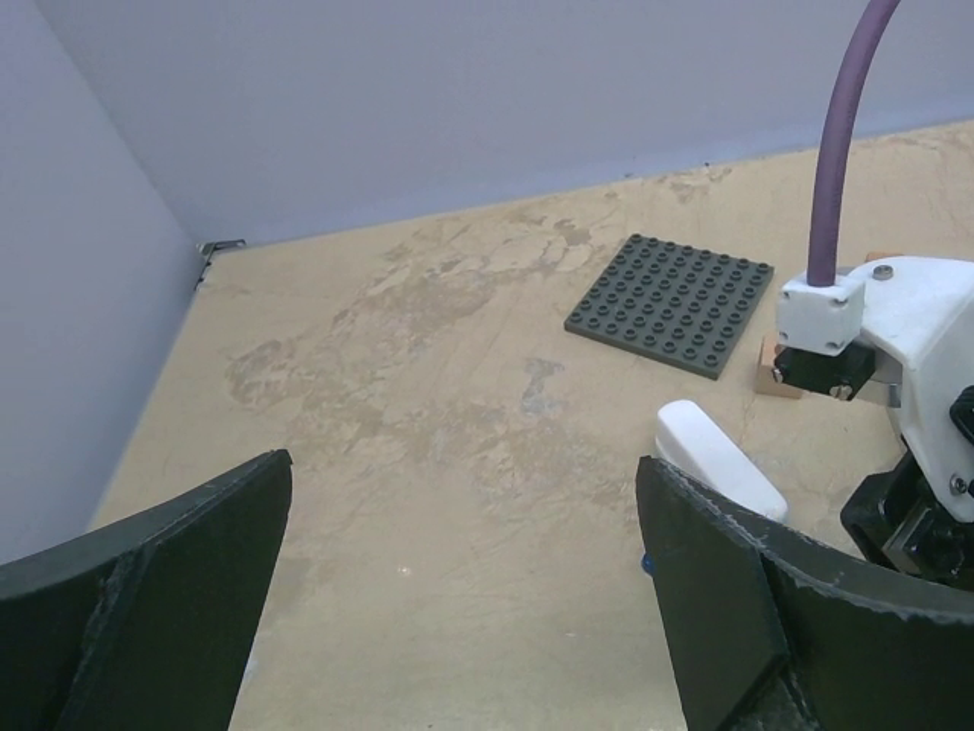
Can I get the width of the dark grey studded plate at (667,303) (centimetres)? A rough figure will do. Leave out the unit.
12
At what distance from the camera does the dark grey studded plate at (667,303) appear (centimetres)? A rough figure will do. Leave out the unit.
48
